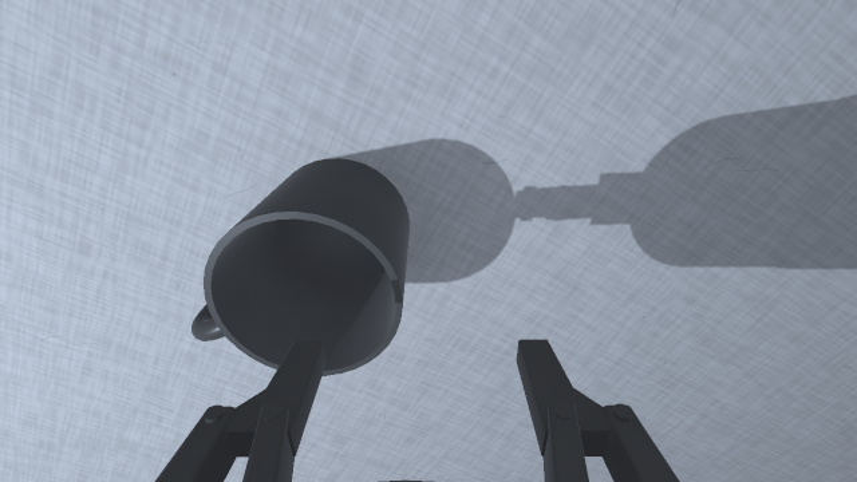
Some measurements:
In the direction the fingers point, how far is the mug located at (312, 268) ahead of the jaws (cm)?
The mug located at (312, 268) lies ahead of the gripper tips, along the gripper axis, by 10.9cm.

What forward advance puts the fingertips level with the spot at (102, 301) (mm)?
Along the tool axis, the spot at (102, 301) sits beyond the tool tip by 110mm.

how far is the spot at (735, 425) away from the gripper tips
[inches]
The Euclidean distance from the gripper fingertips to the spot at (735, 425) is 12.9in.

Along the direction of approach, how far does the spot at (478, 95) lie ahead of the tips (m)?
The gripper's remaining advance to be level with the spot at (478, 95) is 0.116m.

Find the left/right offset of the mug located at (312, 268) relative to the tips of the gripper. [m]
The lateral offset of the mug located at (312, 268) from the gripper fingertips is 0.071m left.

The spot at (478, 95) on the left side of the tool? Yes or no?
no

